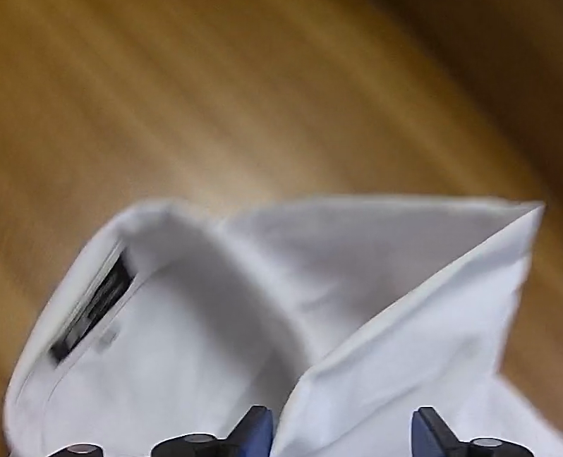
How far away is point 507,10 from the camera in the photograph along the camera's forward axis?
1.231 ft

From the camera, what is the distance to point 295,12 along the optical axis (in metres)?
0.37

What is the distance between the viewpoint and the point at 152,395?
220 mm

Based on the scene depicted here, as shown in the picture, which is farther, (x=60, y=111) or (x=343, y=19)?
(x=343, y=19)

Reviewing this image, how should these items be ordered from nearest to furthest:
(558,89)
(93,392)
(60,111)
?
(93,392), (60,111), (558,89)

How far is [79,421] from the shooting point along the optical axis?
203mm

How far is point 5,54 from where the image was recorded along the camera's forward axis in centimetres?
26.1

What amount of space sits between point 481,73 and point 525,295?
0.647 ft

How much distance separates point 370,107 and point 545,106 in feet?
0.54

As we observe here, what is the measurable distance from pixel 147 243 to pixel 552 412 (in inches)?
11.31

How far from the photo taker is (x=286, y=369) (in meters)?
0.23

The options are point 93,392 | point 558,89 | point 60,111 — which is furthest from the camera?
point 558,89

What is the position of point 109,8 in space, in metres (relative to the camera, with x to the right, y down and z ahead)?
(-0.111, -0.139, 0.302)

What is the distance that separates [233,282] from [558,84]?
320 mm

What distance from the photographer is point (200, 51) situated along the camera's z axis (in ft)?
1.04

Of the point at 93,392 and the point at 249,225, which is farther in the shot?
the point at 249,225

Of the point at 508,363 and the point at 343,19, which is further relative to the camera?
the point at 343,19

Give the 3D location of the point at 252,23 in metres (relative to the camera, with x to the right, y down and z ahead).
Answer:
(-0.022, -0.141, 0.346)

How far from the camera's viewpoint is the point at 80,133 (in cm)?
26.2

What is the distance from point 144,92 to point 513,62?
29.5 centimetres

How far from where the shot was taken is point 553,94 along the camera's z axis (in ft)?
1.27

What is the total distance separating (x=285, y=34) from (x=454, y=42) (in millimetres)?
161

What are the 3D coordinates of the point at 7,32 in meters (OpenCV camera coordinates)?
(-0.163, -0.117, 0.266)
